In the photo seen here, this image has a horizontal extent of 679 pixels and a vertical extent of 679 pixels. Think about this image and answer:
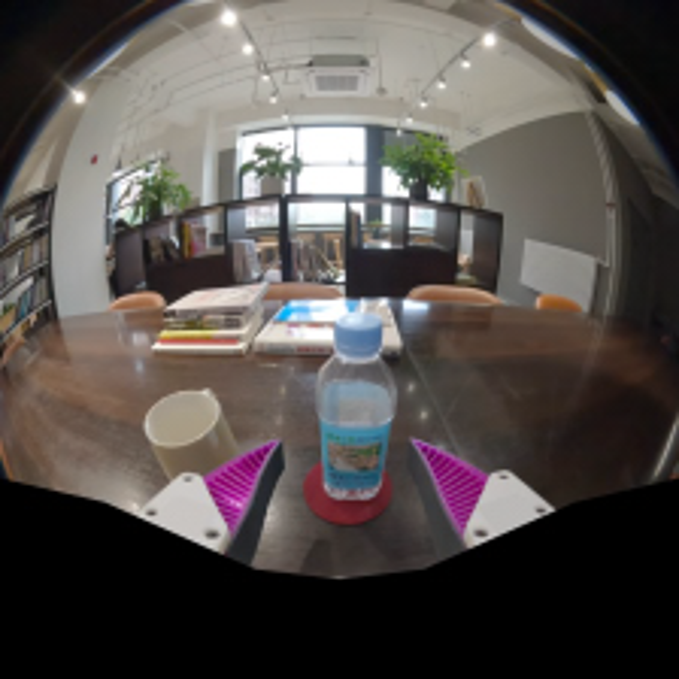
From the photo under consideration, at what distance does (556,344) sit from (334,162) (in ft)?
19.751

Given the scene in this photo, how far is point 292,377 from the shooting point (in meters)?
0.431

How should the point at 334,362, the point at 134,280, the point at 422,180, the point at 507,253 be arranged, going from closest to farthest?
the point at 334,362, the point at 422,180, the point at 134,280, the point at 507,253

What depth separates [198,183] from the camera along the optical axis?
173.26 inches

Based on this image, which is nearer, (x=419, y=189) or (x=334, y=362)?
(x=334, y=362)

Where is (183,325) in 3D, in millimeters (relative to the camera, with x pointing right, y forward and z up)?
(-355, 525, 29)

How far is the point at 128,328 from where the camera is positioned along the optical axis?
2.097ft

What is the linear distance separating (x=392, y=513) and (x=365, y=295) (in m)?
1.543

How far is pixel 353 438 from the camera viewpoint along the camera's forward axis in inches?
7.01

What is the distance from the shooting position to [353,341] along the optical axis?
0.160 metres

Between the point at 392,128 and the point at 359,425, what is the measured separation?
6.855 metres

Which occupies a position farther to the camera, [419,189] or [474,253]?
[474,253]

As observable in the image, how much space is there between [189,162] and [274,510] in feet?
21.535

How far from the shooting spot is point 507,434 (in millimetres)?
286

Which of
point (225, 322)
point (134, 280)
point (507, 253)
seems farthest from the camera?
point (507, 253)

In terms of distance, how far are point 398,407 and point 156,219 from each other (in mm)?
1976

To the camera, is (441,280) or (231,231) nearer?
(231,231)

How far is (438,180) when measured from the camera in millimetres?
1504

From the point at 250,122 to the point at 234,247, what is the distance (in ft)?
17.286

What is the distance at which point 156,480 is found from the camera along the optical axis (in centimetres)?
21.1

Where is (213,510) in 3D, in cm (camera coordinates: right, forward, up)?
(-4.5, 7.1, -6.2)

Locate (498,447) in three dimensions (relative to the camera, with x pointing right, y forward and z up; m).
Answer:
(0.200, 0.270, -0.137)

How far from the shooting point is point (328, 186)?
5.250 metres
